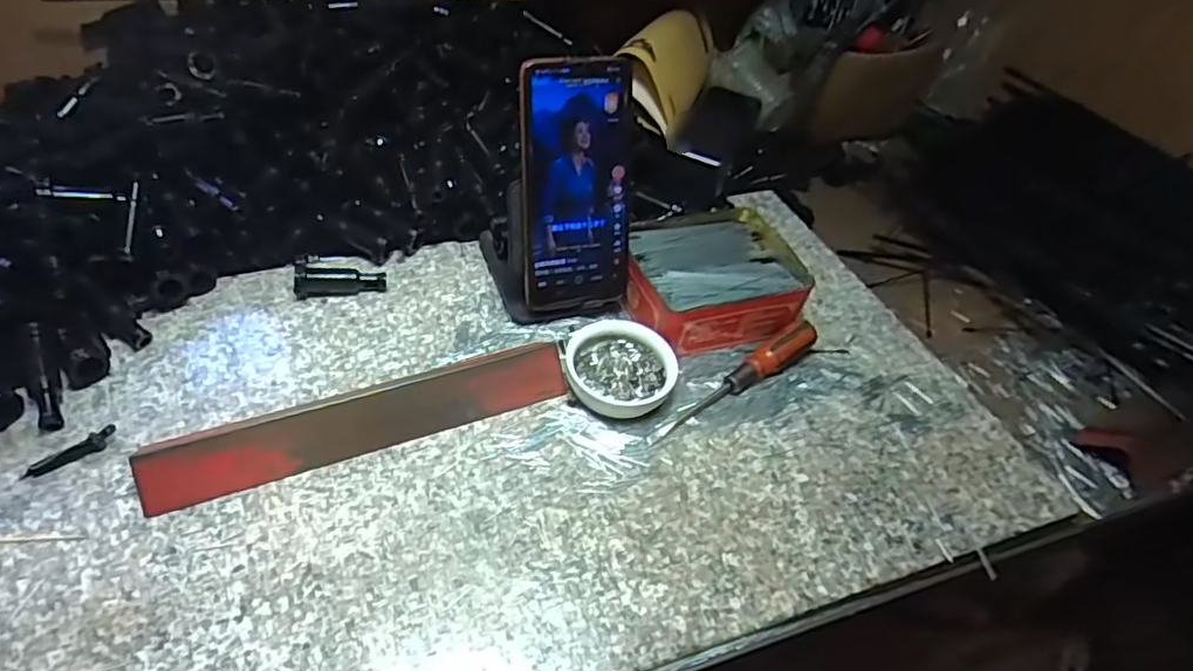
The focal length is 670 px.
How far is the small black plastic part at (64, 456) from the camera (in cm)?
39.2
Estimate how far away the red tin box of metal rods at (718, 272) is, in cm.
50.7
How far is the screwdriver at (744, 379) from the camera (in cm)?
45.3
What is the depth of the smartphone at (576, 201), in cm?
46.1
